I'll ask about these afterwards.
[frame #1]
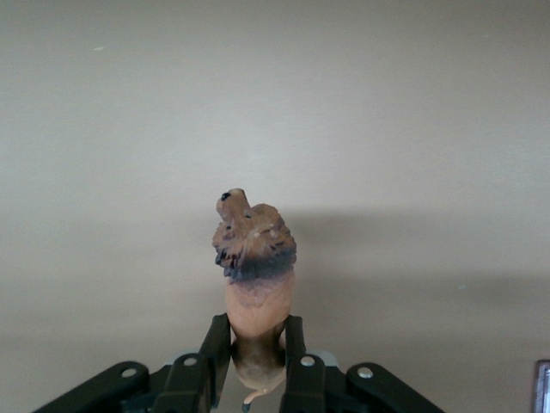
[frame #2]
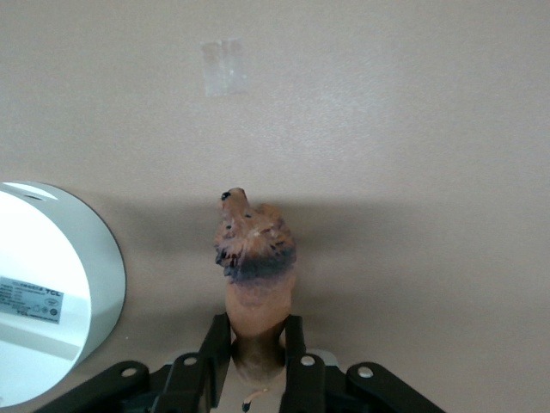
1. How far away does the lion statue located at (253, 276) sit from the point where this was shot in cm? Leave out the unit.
12.7
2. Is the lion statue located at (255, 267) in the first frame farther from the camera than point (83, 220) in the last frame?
no
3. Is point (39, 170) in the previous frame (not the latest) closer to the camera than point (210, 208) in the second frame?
no
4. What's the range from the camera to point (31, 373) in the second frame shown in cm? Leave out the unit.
17.3
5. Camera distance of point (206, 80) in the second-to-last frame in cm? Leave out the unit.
29.2
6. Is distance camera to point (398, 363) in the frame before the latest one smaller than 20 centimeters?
no
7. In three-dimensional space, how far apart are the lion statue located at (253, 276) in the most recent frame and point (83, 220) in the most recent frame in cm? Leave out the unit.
11.3
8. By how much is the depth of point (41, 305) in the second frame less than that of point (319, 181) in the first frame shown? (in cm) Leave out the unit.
12.1
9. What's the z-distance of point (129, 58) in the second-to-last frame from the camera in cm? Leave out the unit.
29.2
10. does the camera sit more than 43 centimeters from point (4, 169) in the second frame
no
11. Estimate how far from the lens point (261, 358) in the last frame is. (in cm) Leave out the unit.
14.9
